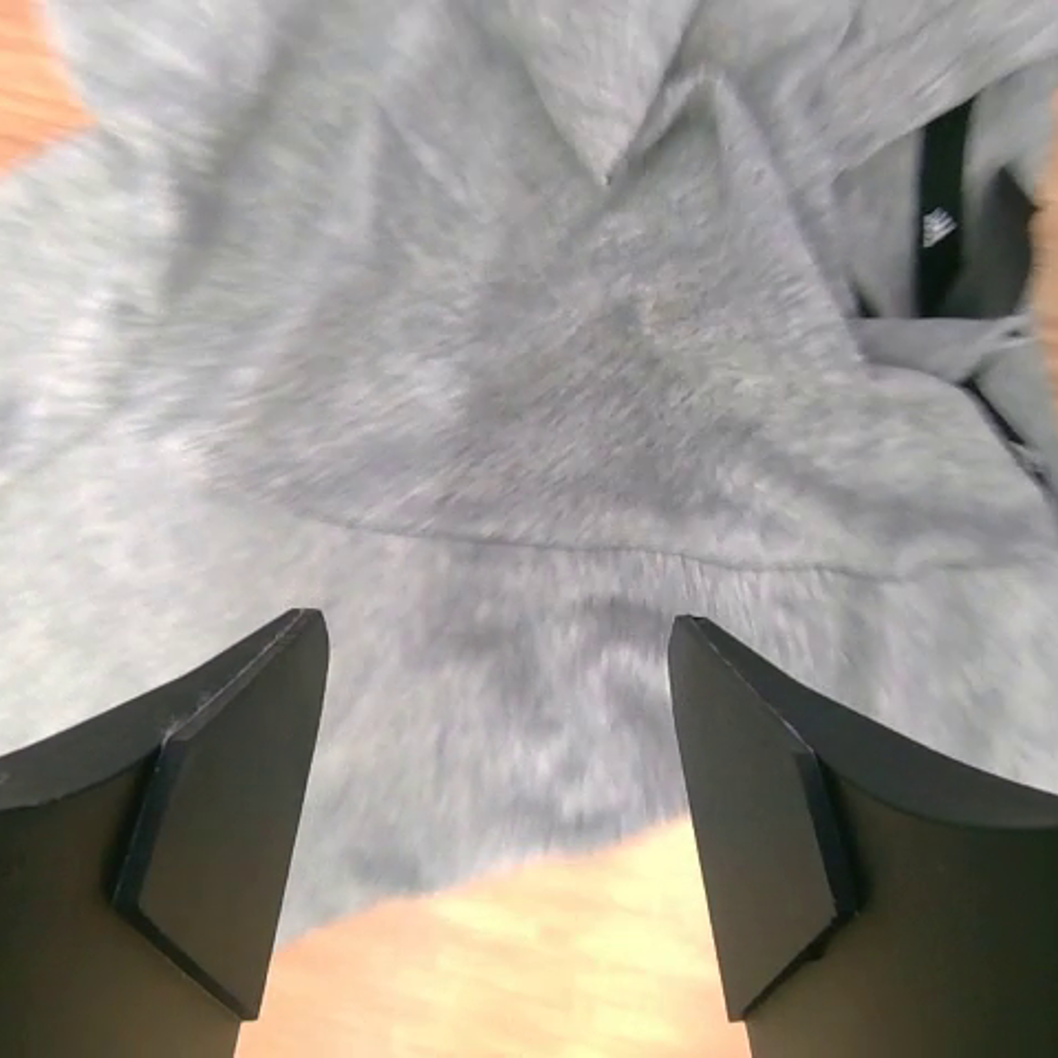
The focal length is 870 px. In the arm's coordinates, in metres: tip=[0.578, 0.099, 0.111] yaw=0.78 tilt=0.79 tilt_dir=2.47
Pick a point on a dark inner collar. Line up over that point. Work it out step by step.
Dark inner collar: pixel (942, 188)
Where the gripper would land: (532, 567)
Error right in the image ≈ 0.096 m
Error up in the image ≈ 0.092 m
Image right, in the arm's axes = (cos(yaw), sin(yaw)) = (cos(0.78), sin(0.78)) = (0.711, 0.703)
Image up, in the arm's axes = (-sin(yaw), cos(yaw)) = (-0.703, 0.711)
Move = error right × image right + error up × image up = 0.096 × (0.711, 0.703) + 0.092 × (-0.703, 0.711) = (0.004, 0.133) m
New position = tip + move = (0.578, 0.099) + (0.004, 0.133) = (0.582, 0.232) m
Length of the move = √(0.004² + 0.133²) = 0.133 m
Lined up already (within 0.02 m)? 0.133 ≥ 0.02, so no
